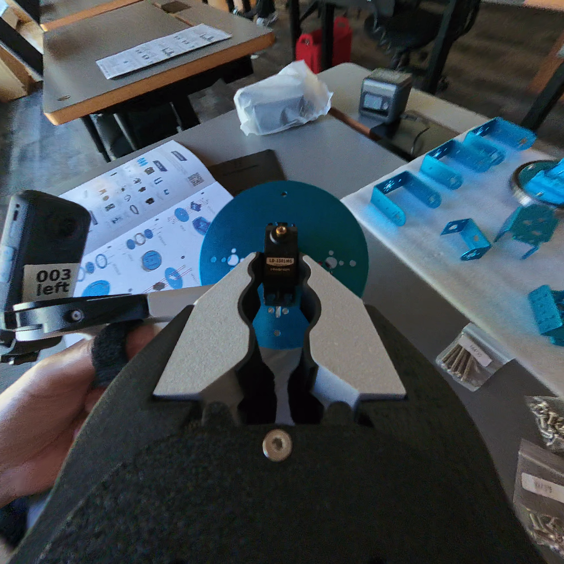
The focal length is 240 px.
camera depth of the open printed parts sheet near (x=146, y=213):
15.1 in.
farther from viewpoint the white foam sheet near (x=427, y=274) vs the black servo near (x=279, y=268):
The white foam sheet.
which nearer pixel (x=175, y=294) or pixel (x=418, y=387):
Pixel (x=418, y=387).
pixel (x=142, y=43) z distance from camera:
35.8 in.
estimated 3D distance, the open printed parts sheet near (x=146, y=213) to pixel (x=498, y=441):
19.7 in.
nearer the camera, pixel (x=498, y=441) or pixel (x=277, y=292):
Pixel (x=277, y=292).
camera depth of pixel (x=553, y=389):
7.9 in.
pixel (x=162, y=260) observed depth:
13.2 in.
